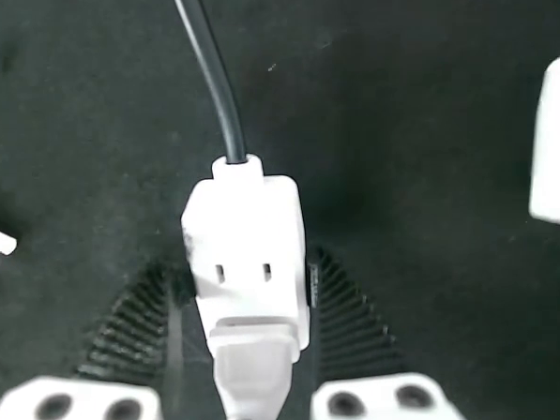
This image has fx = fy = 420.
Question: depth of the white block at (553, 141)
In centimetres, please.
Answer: about 14 centimetres

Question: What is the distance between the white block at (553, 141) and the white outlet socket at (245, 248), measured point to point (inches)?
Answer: about 4 inches

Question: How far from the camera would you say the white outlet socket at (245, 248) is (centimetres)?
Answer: about 11 centimetres

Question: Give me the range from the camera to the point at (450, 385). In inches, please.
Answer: about 7 inches

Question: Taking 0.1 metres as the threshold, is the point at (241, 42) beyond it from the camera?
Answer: yes

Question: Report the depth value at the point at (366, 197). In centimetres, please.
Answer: about 16 centimetres

